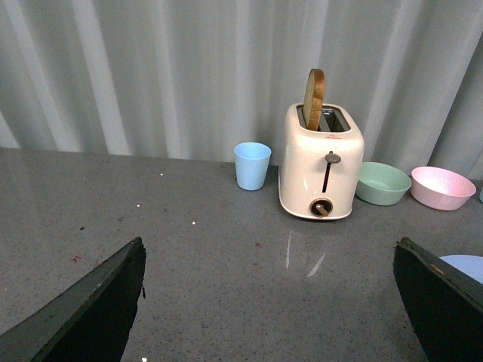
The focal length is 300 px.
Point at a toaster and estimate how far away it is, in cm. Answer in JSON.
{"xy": [321, 164], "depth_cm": 49.4}
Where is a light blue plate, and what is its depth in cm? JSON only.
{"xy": [470, 264], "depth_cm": 44.5}
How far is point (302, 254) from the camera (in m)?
0.494
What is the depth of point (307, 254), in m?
0.494
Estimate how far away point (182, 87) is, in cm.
67.3
